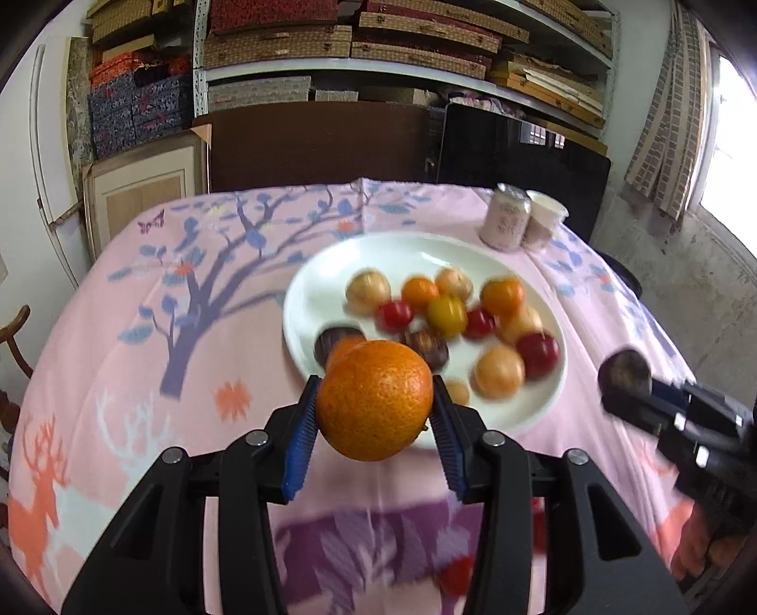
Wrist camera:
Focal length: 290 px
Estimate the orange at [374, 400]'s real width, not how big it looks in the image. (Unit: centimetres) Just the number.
4.0
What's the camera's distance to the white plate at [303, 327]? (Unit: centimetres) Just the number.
22.6
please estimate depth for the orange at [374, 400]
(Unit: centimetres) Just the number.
8.8
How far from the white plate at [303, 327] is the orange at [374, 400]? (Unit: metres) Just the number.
0.150
